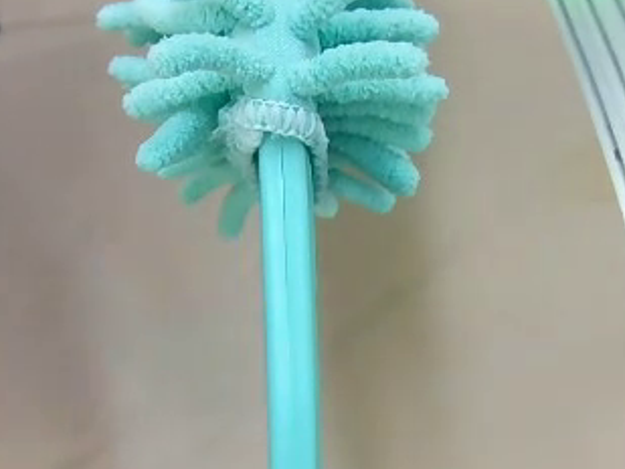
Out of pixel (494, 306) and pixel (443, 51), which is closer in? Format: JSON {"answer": "pixel (494, 306)"}
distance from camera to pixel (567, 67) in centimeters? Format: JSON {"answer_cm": 45.9}
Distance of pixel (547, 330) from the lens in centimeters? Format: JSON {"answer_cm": 39.2}
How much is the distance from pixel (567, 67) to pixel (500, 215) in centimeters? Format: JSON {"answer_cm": 12.1}
